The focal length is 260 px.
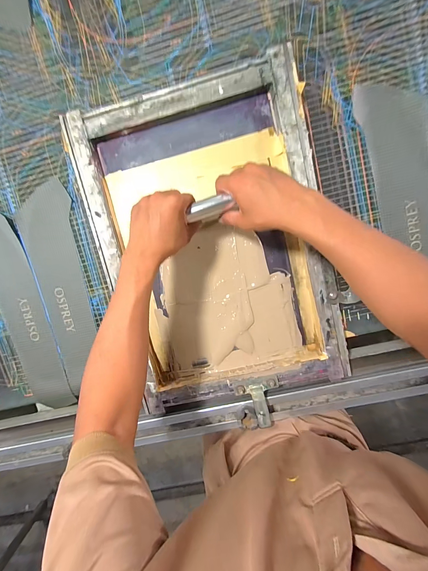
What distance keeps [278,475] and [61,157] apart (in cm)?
60.3

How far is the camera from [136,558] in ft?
0.652

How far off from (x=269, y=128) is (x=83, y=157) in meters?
0.329

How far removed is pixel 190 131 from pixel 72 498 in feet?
1.737

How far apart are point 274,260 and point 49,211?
1.434 feet

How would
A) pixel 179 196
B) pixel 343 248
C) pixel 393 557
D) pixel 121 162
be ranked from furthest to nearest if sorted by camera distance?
pixel 121 162, pixel 179 196, pixel 343 248, pixel 393 557

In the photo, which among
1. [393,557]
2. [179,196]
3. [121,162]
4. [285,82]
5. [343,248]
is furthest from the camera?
[121,162]

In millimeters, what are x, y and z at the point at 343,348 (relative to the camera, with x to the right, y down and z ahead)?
(239, 118, 488)

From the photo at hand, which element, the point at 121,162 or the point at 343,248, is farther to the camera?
the point at 121,162

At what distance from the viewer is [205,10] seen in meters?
0.445

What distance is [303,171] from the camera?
0.448 m

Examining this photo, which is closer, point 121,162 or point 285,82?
point 285,82

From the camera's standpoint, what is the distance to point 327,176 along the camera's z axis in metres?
0.475

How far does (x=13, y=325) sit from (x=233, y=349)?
455 millimetres

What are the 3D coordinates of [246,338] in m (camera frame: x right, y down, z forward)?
(0.062, 0.105, 0.510)

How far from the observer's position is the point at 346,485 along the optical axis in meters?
0.231

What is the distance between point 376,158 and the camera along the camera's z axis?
0.462m

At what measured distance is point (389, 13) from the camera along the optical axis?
1.433 ft

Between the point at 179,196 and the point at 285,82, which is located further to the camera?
the point at 285,82

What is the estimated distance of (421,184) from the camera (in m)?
0.470

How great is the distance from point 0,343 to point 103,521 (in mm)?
488

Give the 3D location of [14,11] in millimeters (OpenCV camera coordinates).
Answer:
(-347, -474, 450)

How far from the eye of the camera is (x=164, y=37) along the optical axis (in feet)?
1.485
